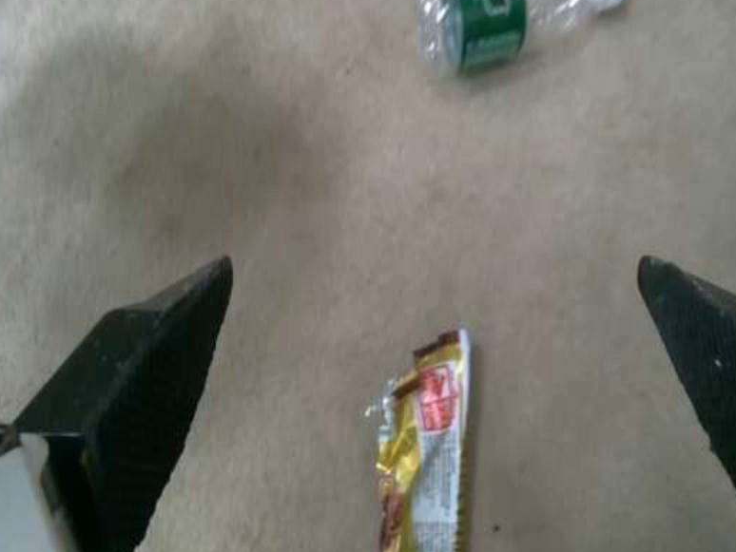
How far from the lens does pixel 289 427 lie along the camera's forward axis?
32.8 centimetres

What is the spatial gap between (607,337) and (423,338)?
12.4cm

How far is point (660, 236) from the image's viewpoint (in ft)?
1.033

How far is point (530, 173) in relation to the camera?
345 millimetres

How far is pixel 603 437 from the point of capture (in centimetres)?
28.9

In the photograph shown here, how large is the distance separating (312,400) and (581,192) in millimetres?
227

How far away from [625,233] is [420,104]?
17.3 centimetres

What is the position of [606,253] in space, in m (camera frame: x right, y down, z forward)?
(0.169, -0.012, 0.319)

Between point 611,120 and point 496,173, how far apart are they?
0.094 m

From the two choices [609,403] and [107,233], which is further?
[107,233]

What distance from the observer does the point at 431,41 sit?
0.385 meters

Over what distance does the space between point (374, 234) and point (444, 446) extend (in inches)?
5.03

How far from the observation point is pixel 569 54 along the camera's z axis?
365 millimetres

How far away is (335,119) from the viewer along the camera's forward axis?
1.272ft

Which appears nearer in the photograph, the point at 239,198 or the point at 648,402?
the point at 648,402

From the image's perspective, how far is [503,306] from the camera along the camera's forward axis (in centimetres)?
32.3

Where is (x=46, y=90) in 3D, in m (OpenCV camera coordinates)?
(-0.301, -0.130, 0.446)

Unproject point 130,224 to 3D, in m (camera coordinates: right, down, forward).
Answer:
(-0.196, -0.032, 0.393)

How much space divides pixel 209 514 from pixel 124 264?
168 millimetres

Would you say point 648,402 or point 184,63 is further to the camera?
point 184,63

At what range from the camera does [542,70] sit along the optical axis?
1.198 feet
